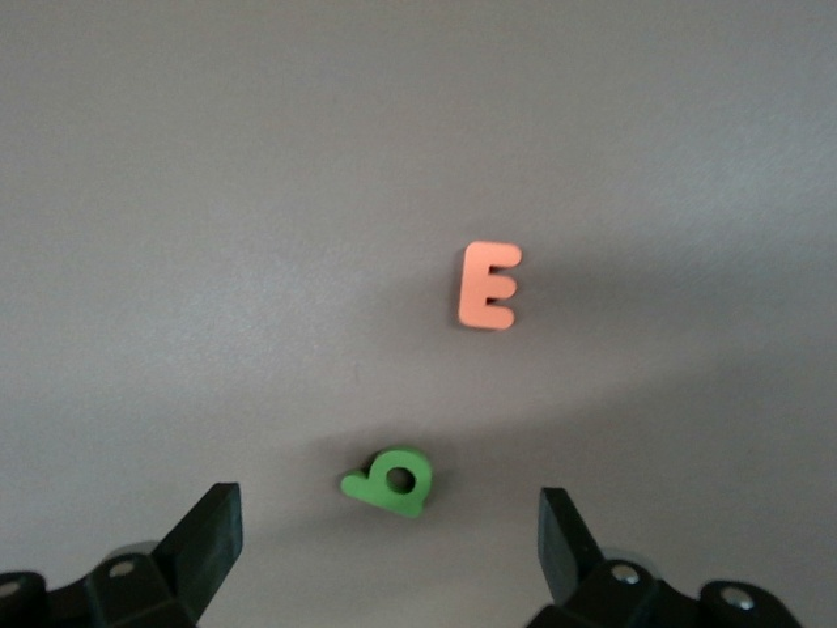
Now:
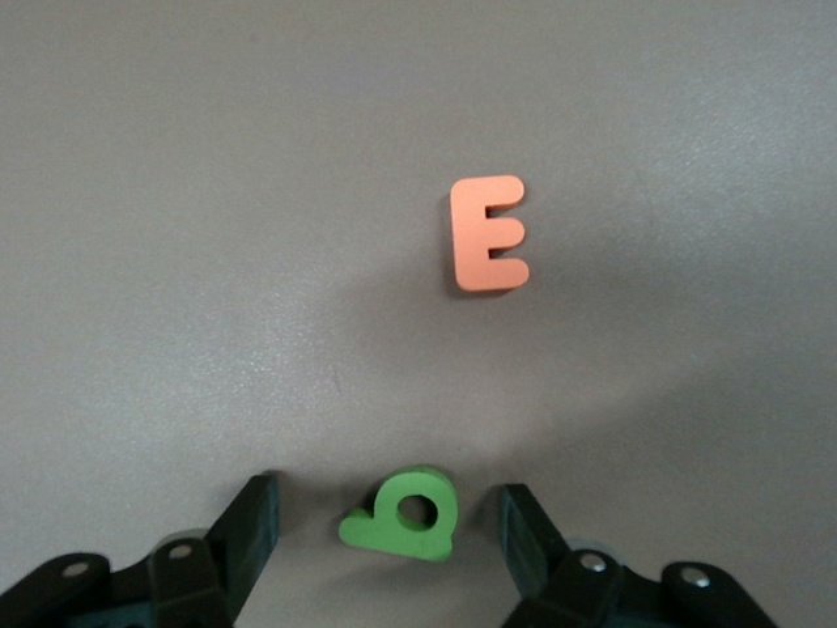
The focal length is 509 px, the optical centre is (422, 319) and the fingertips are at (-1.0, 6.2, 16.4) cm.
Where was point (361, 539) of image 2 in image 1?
[356, 493]
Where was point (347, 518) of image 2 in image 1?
[348, 476]
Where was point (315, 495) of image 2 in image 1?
[327, 455]
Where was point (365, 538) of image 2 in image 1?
[359, 492]
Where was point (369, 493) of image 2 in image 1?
[369, 460]
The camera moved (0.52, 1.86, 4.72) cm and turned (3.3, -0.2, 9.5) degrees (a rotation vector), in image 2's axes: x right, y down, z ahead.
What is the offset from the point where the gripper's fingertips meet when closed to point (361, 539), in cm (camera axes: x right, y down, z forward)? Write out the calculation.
Same point in image 1: (356, 493)
Lens distortion: small
Without the rotation = (356, 493) rotated by (-3.3, 0.2, -9.5) degrees = (389, 535)
Parallax in x = 389 - 361 = 28 px
Pixels from centre = 389 - 422 = -33 px
Depth = (focal length × move right - pixels from centre × move ahead) / parallax = (509 × 0.52 - (-33) × 4.72) / 28 = (264.68 - (-155.76)) / 28 = 420.44 / 28 = 15.0 cm
Right of the camera = (x - centre x) × depth / focal length = (361 - 422) × 15.0 / 509 = -1.8 cm
Down from the camera = (y - centre y) × depth / focal length = (539 - 319) × 15.0 / 509 = 6.5 cm
Offset = (right, down, depth) - fingertips = (-1.8, 6.5, 15.0) - (-1.0, 6.2, 16.4) = (-0.8, 0.3, -1.4) cm
Between the fingers? yes
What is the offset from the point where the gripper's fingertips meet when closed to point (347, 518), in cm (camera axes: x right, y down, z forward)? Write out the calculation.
Same point in image 1: (348, 476)
Lens distortion: small
Without the rotation = (348, 476) rotated by (-3.3, 0.2, -9.5) degrees = (378, 519)
Parallax in x = 378 - 347 = 31 px
Pixels from centre = 378 - 422 = -44 px
Depth = (focal length × move right - pixels from centre × move ahead) / parallax = (509 × 0.52 - (-44) × 4.72) / 31 = (264.68 - (-207.68)) / 31 = 472.36 / 31 = 15.2 cm
Right of the camera = (x - centre x) × depth / focal length = (347 - 422) × 15.2 / 509 = -2.2 cm
Down from the camera = (y - centre y) × depth / focal length = (518 - 319) × 15.2 / 509 = 5.9 cm
Offset = (right, down, depth) - fingertips = (-2.2, 5.9, 15.2) - (-1.0, 6.2, 16.4) = (-1.2, -0.3, -1.2) cm
Between the fingers? yes
